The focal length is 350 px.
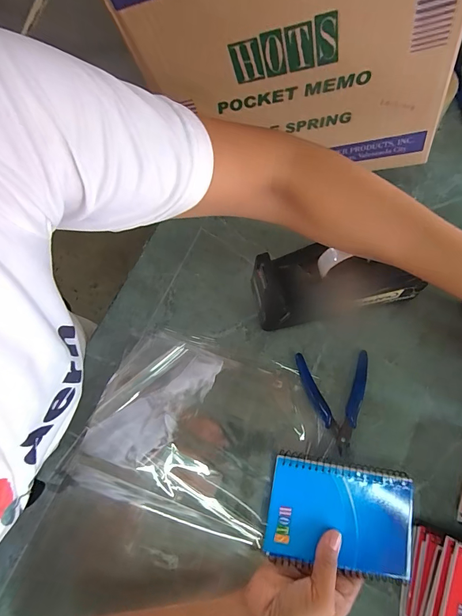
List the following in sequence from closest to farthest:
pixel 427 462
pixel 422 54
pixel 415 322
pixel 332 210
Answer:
1. pixel 332 210
2. pixel 422 54
3. pixel 427 462
4. pixel 415 322

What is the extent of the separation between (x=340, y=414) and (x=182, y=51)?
42.1cm

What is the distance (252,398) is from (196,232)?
258mm

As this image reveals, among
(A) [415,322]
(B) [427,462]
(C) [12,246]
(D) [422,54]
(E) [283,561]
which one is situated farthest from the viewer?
(A) [415,322]

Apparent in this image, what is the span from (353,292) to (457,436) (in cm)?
20.7

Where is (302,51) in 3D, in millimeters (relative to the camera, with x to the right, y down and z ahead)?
(69, -246, 342)

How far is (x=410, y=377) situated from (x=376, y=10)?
375 mm

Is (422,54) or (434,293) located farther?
(434,293)

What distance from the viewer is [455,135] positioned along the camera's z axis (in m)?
0.555

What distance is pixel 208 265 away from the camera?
0.499 meters

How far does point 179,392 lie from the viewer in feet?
1.450

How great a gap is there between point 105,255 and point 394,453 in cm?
128.1

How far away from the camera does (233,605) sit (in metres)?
0.288

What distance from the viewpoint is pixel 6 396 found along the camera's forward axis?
0.223 m

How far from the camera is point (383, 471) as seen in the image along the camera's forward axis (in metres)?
0.323

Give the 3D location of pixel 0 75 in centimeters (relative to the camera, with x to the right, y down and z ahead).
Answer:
(-10.3, -10.4, 16.0)

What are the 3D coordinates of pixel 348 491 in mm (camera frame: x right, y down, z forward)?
(108, 169, 312)

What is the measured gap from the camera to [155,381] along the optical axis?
445mm

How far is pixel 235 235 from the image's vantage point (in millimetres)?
523

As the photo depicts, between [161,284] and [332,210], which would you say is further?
[161,284]

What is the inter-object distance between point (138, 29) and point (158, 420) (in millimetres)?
414

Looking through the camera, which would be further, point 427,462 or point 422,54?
point 427,462

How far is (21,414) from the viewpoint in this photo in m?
0.239
